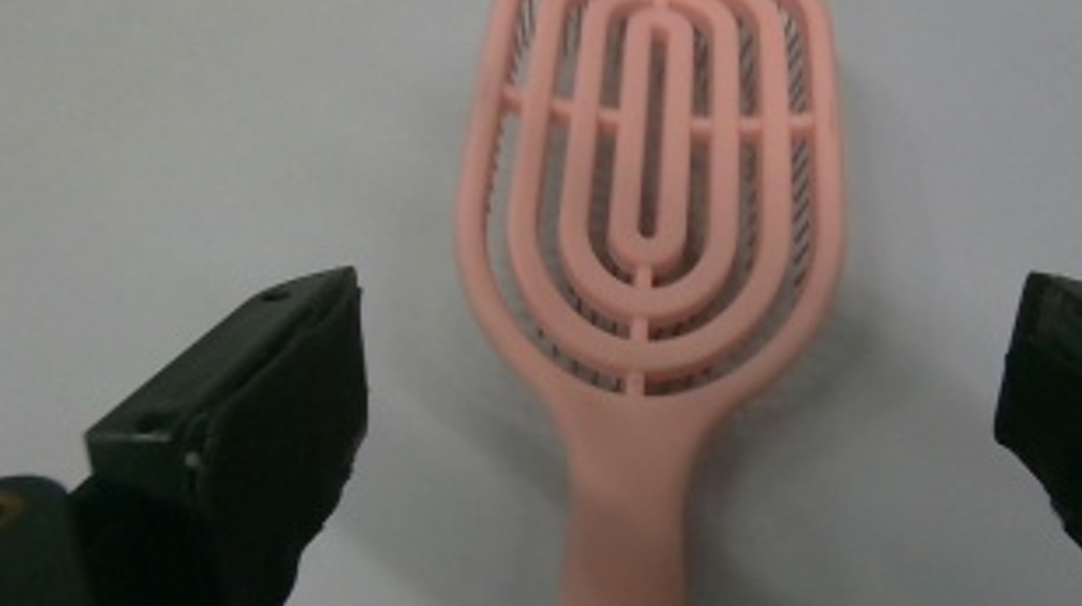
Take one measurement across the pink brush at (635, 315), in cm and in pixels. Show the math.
Real size: about 6.2 cm
Edge pixels: (477, 315), (821, 315)
Size in the image = 821 - 477 = 344 px
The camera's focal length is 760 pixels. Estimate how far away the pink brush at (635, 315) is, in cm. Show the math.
Distance from the camera = focal length * real size / size in the image = 760 * 6.2 / 344 = 13.7 cm
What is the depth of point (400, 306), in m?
0.171
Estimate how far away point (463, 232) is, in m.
0.142
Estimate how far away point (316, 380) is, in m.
0.079
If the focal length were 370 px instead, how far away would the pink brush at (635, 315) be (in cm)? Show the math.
Distance from the camera = focal length * real size / size in the image = 370 * 6.2 / 344 = 6.7 cm
